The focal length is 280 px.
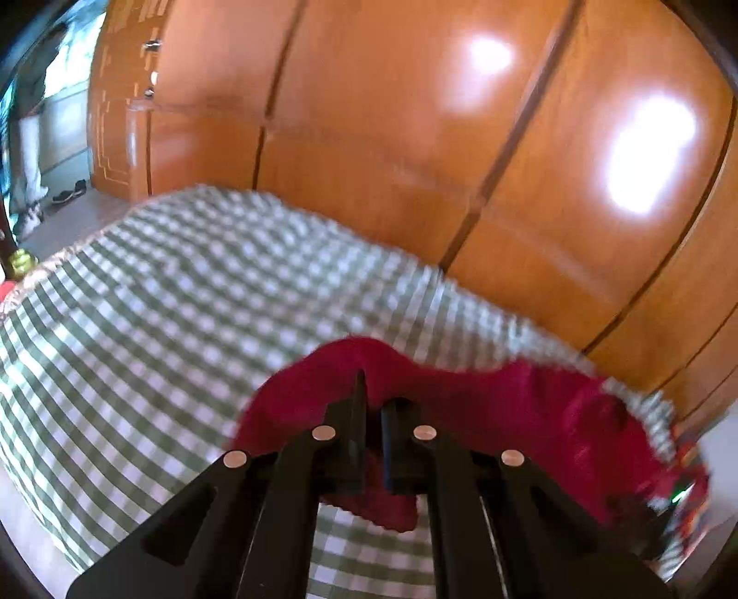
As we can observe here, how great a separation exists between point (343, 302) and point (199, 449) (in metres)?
0.259

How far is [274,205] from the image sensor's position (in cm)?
48.6

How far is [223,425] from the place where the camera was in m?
0.230

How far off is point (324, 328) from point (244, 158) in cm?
40.3

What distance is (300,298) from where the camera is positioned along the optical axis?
0.369 meters

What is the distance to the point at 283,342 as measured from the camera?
1.050 feet

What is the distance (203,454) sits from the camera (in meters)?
0.201

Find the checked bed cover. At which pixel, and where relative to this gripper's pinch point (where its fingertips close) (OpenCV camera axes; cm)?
[161, 322], offset (-24.1, -2.3, 13.5)

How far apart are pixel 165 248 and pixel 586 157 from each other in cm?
66.1

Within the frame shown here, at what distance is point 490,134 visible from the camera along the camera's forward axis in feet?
1.131

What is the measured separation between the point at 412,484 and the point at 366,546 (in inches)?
8.24

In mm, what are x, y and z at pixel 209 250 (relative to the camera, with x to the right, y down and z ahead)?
(-233, -89, 360)

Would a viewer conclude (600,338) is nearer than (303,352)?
No

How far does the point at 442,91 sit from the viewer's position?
0.323m

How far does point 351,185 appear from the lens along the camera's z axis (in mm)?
466

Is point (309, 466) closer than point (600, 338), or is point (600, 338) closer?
point (309, 466)

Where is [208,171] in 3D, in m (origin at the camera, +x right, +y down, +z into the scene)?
(-0.364, -0.318, 0.509)

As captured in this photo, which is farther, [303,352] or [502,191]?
[502,191]
